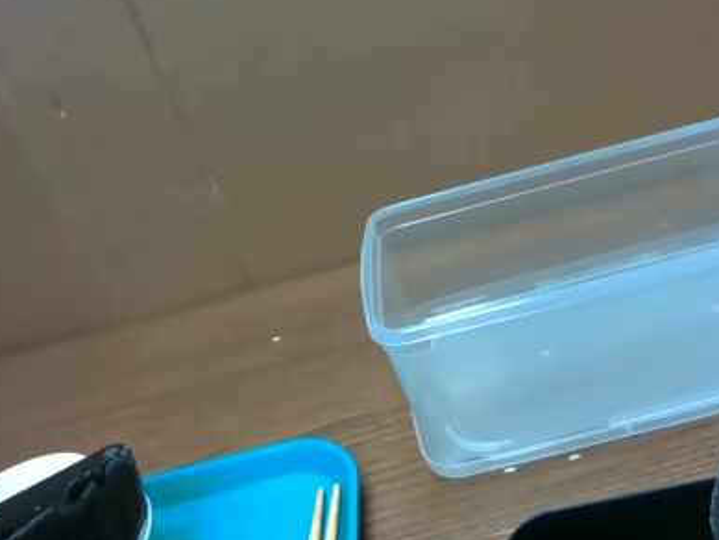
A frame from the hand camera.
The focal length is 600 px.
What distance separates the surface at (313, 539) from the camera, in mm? 325 mm
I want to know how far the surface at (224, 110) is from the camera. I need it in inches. 23 in
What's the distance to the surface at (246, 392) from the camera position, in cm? 49 cm
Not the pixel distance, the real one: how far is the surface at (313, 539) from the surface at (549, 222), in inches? 11 in
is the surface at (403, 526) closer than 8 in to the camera no
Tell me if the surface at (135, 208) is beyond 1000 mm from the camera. no
